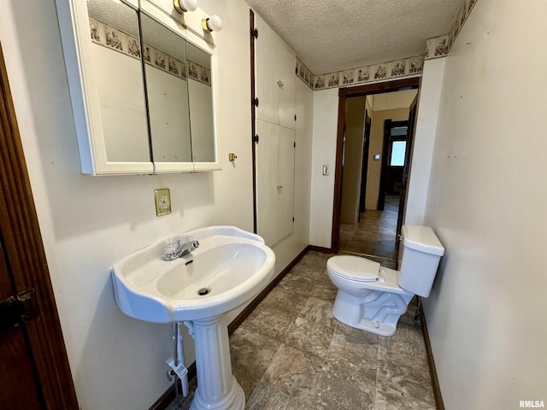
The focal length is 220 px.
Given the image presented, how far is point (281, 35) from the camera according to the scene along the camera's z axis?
1.91 metres

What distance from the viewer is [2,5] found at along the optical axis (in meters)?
0.59

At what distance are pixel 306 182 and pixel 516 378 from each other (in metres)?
2.39

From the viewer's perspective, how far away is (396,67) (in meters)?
2.36

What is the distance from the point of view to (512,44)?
2.72 ft

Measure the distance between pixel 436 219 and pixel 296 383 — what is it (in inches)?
57.1

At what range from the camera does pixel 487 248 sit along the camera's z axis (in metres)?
0.86

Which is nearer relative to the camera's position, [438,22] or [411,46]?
[438,22]

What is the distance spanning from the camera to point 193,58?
1.12 metres

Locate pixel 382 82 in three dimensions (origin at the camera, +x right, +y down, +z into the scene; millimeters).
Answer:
(1191, -1341, 2457)

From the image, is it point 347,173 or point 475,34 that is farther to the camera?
point 347,173

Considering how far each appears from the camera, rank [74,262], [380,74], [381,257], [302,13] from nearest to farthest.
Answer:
[74,262], [302,13], [380,74], [381,257]

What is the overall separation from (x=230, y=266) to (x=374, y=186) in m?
5.09

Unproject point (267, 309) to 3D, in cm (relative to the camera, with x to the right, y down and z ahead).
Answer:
(-5, 92, 196)

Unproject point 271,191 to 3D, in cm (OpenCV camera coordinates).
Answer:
(-2, -12, 203)

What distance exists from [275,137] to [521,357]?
6.05ft

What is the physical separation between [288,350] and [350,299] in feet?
2.08

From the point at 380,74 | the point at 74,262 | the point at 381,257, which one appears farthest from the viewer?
the point at 381,257

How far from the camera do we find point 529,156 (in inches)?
26.7

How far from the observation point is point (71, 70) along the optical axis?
2.31ft

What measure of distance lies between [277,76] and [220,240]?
151cm

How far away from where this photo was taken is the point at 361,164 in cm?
410

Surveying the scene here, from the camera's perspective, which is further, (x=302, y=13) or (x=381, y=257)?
(x=381, y=257)
